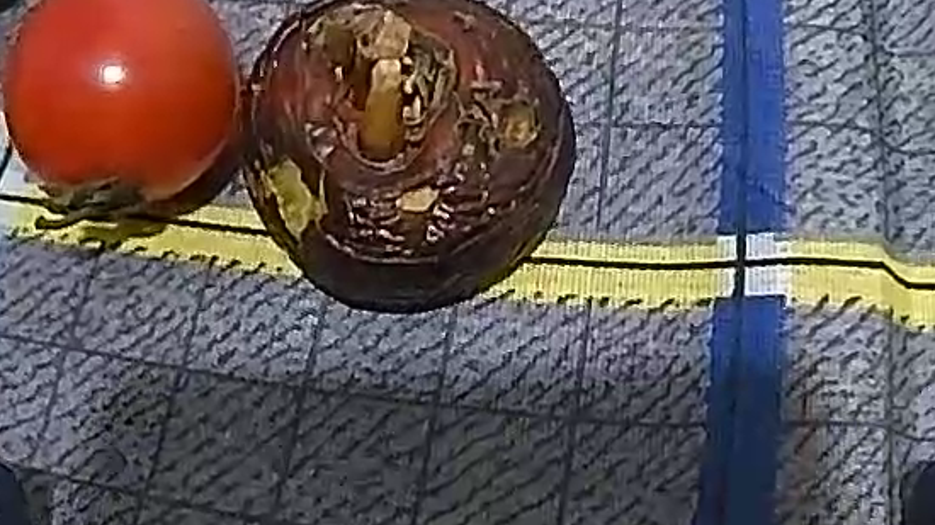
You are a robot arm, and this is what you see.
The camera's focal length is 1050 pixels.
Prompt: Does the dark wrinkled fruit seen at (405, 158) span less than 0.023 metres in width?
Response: no

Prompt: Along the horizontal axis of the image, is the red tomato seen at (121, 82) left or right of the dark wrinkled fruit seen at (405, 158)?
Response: left

